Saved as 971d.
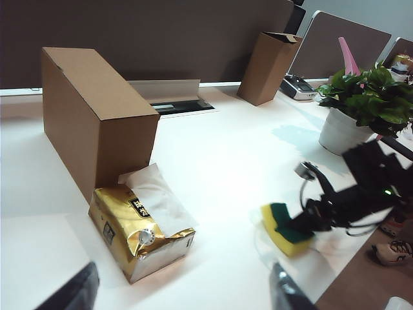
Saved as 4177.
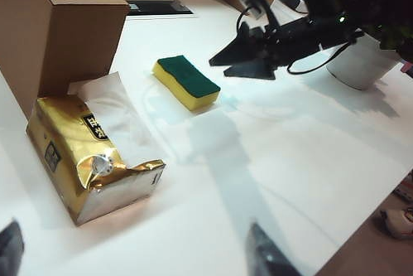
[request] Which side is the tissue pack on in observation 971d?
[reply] Left
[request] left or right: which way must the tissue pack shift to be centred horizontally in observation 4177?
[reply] Right
